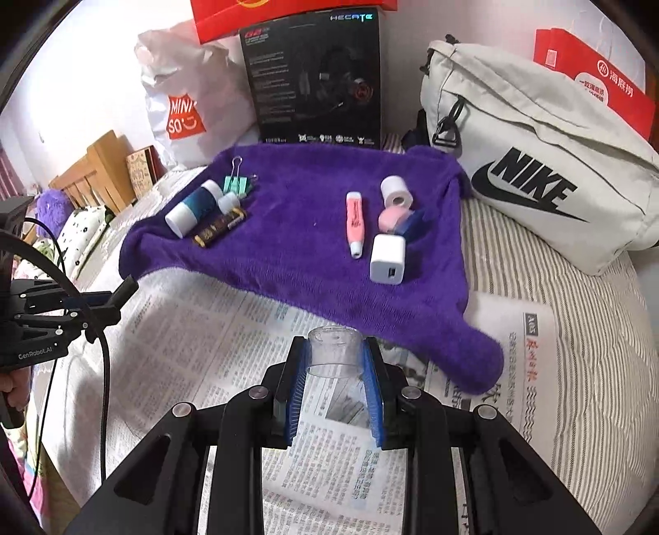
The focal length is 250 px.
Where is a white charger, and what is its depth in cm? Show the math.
Location: (387, 257)
Edges: (385, 283), (390, 234)
Size in pixels = sqrt((390 - 385)^2 + (283 - 234)^2) = 49 px
Real size: about 3.9 cm
Depth = focal length * real size / size in pixels = 250 * 3.9 / 49 = 19.9 cm
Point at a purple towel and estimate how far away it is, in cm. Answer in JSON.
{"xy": [289, 253], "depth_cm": 23.2}
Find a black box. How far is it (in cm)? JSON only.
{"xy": [314, 69], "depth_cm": 26.7}
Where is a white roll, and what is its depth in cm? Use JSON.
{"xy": [394, 190], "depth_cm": 23.5}
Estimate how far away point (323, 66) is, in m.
0.26
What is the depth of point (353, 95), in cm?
29.0
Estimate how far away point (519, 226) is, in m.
0.24
